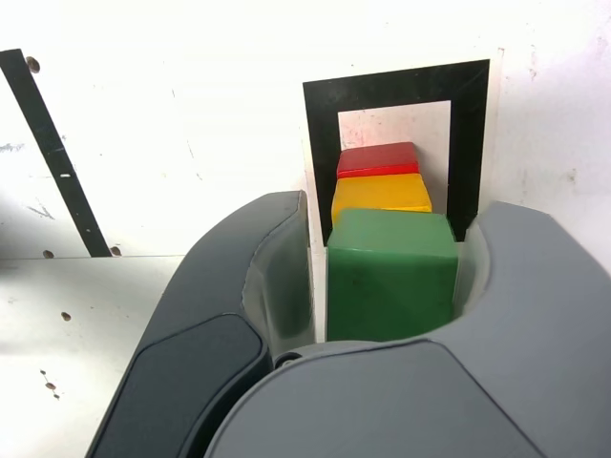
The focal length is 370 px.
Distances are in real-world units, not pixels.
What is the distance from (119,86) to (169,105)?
0.033 meters

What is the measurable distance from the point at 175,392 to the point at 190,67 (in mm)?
200

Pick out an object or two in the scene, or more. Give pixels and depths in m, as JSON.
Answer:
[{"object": "black strip", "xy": [53, 154], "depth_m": 0.258}, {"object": "yellow cube", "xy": [382, 194], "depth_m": 0.170}]

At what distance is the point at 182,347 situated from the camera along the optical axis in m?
0.069

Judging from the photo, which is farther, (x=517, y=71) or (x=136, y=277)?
(x=136, y=277)

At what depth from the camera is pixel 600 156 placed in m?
0.201

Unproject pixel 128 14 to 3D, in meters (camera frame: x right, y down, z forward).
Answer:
(-0.098, -0.121, 0.207)

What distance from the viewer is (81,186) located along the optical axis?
26.7cm

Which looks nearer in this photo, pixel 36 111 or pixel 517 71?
pixel 517 71

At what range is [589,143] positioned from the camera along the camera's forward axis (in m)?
0.199

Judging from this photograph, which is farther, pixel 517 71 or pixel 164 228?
pixel 164 228

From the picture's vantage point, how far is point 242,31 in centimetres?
20.1

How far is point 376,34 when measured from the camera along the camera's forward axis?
0.192m

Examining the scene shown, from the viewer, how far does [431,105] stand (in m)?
0.203

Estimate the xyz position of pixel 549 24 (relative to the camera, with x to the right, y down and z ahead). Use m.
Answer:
(0.119, -0.099, 0.178)

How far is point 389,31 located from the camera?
0.624 feet

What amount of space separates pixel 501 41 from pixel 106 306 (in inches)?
13.51

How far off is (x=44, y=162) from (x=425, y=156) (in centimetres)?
25.9
